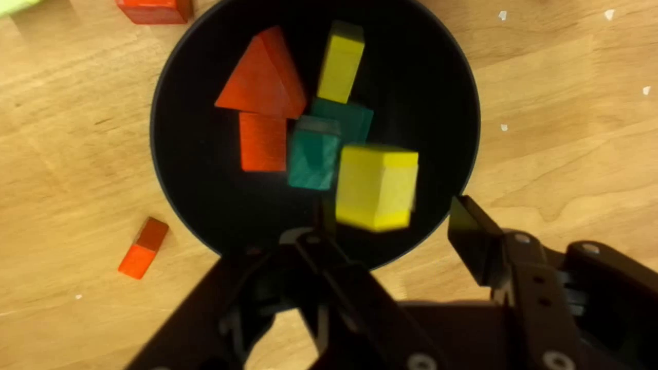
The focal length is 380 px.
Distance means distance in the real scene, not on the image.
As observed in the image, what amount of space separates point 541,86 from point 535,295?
0.22 m

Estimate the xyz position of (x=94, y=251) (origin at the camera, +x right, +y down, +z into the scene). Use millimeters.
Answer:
(-179, 48, 285)

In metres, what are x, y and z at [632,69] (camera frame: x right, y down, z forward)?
(0.211, -0.083, 0.265)

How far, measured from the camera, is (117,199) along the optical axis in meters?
0.27

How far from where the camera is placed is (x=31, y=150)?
0.24 m

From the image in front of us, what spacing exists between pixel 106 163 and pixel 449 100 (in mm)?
223

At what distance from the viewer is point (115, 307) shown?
31.3cm

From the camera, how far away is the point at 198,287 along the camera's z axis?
9.8 centimetres

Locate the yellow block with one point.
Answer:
[378,187]

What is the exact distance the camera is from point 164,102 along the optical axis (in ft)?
0.59

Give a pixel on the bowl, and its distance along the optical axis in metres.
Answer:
[426,103], 0.225 metres

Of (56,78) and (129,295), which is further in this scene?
(129,295)

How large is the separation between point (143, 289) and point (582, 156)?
365mm

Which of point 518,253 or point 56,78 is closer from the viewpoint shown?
point 518,253

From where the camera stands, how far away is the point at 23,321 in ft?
1.01

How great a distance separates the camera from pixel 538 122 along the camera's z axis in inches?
10.85

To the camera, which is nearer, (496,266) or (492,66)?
(496,266)

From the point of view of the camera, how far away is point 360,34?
208 mm

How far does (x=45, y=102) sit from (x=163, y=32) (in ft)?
0.28
